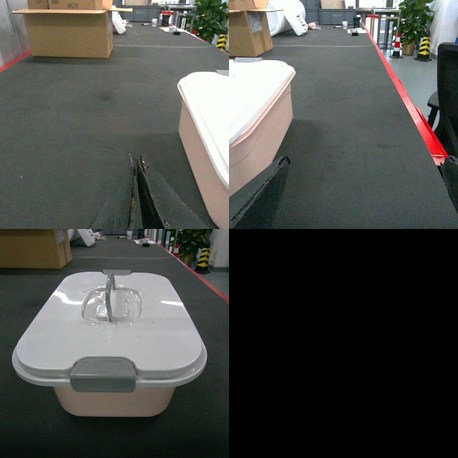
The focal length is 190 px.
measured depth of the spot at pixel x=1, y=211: 12.9 in
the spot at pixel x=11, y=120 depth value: 22.6 in
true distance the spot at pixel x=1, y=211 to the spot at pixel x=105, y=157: 8.4 in
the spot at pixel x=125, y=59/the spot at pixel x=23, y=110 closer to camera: the spot at pixel x=23, y=110
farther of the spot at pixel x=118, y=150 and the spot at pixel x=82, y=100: the spot at pixel x=82, y=100
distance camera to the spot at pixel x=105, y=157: 17.0 in
